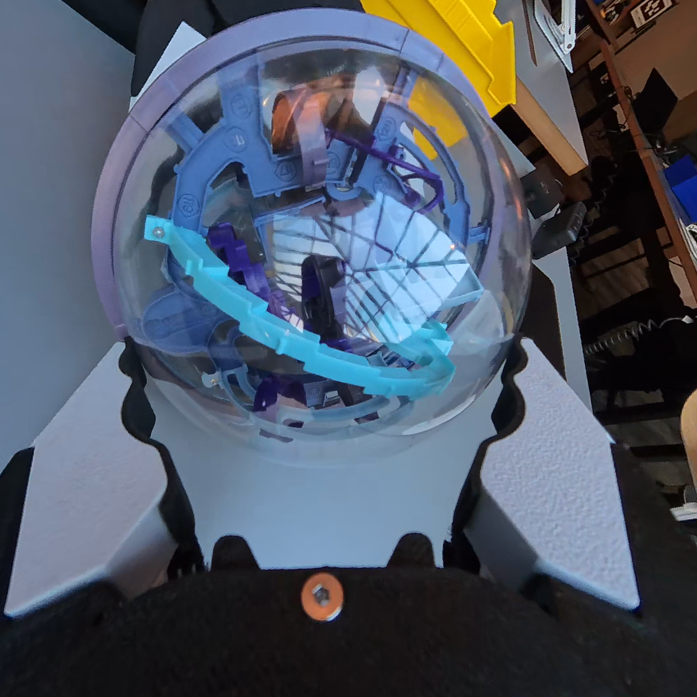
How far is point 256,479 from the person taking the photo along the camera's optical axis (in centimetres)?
20.4

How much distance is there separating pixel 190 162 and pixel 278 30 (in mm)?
45

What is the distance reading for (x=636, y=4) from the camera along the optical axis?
3.73 m

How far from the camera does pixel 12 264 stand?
0.533ft

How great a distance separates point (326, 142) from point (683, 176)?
101.44 inches

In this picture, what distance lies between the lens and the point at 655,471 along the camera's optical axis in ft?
7.55

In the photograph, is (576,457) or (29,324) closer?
(576,457)

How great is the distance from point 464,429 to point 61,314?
0.31 meters

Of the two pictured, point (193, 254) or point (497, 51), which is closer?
point (193, 254)

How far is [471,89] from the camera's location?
0.12m

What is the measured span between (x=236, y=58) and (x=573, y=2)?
3.816 ft

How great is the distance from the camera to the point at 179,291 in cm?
10.9

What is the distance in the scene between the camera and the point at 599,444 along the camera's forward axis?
82 millimetres

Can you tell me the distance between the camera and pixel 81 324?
0.17 meters

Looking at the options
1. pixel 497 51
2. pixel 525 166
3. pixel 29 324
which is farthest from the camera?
pixel 525 166

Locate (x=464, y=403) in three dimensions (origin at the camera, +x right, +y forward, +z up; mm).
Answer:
(40, 128, -19)

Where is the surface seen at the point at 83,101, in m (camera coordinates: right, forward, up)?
(-0.162, 0.207, 0.150)

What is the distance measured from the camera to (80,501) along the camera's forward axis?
0.06 meters

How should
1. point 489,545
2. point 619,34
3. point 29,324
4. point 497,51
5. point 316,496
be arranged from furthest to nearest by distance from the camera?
point 619,34, point 497,51, point 316,496, point 29,324, point 489,545

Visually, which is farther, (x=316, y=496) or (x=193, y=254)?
(x=316, y=496)

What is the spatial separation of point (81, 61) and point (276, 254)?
0.23 metres

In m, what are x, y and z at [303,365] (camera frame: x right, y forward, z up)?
(-0.014, 0.107, -0.005)

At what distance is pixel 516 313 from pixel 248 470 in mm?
161
